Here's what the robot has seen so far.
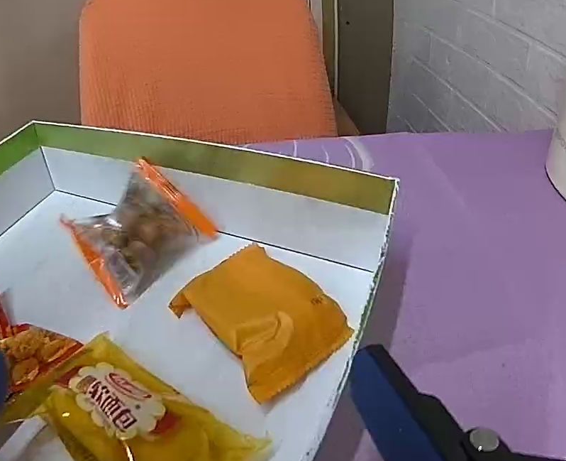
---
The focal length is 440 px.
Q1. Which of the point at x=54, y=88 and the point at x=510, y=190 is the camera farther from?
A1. point at x=54, y=88

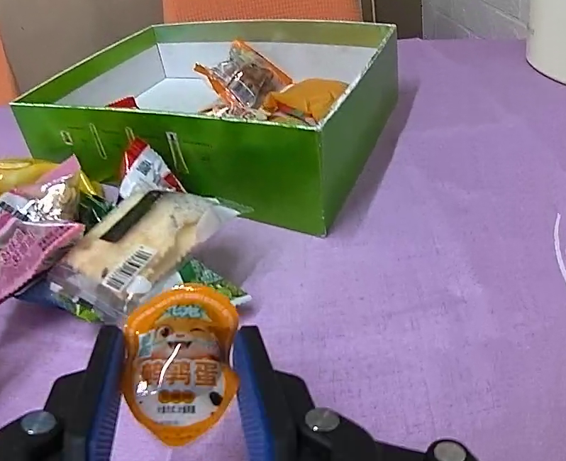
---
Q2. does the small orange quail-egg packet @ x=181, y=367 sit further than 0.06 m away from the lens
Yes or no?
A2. Yes

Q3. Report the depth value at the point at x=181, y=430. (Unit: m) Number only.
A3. 0.099

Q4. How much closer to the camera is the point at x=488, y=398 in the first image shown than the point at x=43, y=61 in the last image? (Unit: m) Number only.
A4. 0.596

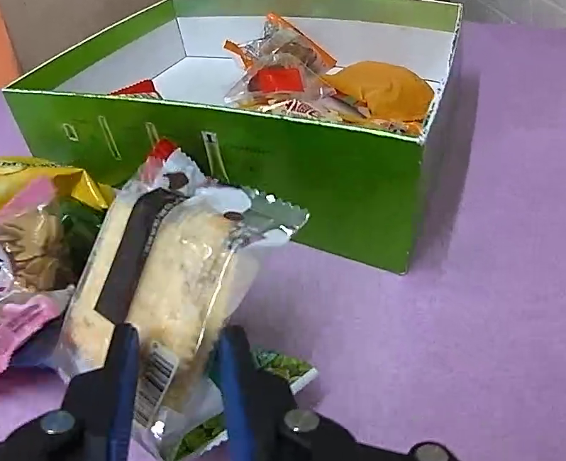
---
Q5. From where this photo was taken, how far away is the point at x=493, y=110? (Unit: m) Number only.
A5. 0.292

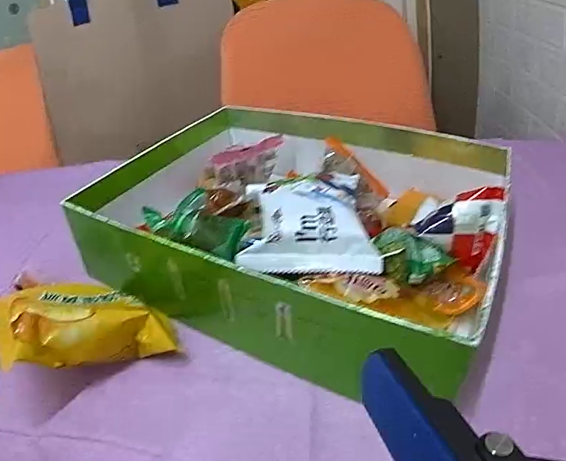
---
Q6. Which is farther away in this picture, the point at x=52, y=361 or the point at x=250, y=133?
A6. point at x=250, y=133

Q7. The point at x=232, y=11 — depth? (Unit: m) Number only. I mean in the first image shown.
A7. 0.566

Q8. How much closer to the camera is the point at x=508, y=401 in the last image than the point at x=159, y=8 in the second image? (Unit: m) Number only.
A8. 0.576

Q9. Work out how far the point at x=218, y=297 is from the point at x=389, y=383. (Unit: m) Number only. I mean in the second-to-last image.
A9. 0.081

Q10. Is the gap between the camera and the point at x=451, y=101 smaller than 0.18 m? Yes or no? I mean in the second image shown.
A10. No

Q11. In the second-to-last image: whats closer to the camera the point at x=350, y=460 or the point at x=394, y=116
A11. point at x=350, y=460

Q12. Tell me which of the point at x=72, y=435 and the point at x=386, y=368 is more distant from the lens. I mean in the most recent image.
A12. point at x=72, y=435

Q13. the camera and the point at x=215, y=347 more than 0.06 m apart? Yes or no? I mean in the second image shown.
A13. Yes

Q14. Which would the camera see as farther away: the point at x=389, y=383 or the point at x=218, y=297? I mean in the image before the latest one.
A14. point at x=389, y=383

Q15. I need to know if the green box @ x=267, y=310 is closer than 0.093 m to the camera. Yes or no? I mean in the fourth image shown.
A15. No

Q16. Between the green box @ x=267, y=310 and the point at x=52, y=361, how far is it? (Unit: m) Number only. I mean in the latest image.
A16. 0.117

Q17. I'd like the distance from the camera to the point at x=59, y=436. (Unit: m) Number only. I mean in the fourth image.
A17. 0.197

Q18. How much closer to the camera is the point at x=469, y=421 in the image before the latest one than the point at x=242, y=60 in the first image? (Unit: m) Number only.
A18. 0.448

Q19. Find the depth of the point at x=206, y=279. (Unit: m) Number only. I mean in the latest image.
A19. 0.229

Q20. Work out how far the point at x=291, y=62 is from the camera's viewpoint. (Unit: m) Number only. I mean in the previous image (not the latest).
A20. 0.293

